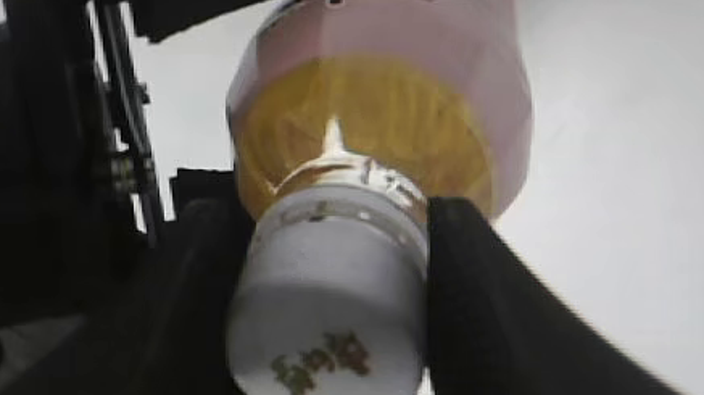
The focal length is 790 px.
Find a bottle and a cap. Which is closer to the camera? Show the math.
Bottle: pixel (379, 99), depth ≈ 13.7 cm
Cap: pixel (326, 324), depth ≈ 10.1 cm
Comparison: 10.1 < 13.7
Closer: cap
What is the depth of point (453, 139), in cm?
13.9
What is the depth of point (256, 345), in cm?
10.3
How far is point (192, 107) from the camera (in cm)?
37.8
